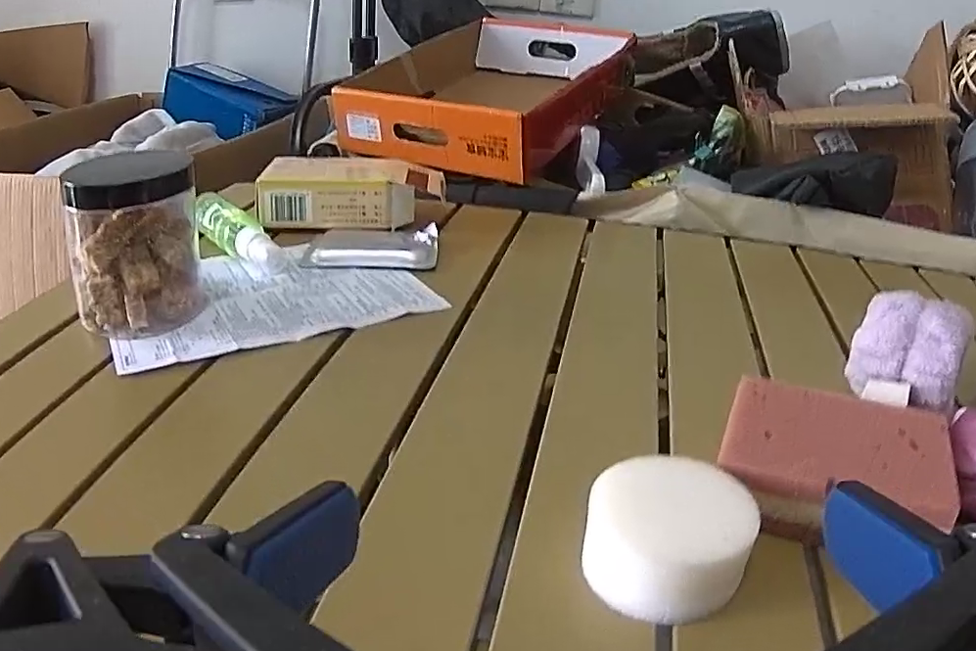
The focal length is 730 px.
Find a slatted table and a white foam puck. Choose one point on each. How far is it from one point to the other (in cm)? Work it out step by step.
Slatted table: at (442, 398), depth ≈ 35.0 cm
White foam puck: at (670, 552), depth ≈ 22.5 cm
Offset in the image plane ≈ 10.4 cm
Depth offset = 35.0 - 22.5 = 12.5 cm
Straight-line distance = sqrt(offset in the image plane^2 + depth offset^2) = sqrt(10.4^2 + 12.5^2) = 16.3 cm
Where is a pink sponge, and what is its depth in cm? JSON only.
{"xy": [839, 452], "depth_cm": 27.9}
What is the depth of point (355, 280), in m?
0.465
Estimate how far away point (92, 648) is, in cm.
5.7
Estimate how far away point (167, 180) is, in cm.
34.9
